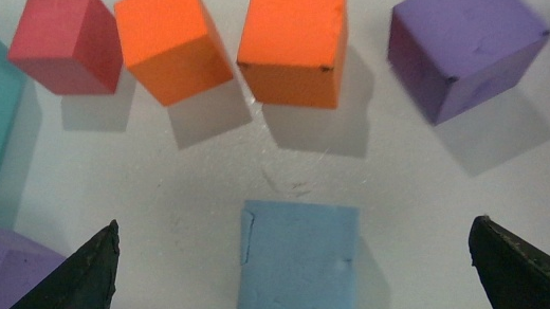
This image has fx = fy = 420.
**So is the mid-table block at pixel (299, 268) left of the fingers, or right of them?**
right

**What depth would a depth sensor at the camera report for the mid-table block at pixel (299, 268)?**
204 mm

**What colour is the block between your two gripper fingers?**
Greyish blue

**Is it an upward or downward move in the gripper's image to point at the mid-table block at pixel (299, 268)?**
down

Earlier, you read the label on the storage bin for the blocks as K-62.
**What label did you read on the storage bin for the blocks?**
The label on the storage bin was K-62.

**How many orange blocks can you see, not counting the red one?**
There are two orange blocks.

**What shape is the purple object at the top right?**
It is shaped like a cube.

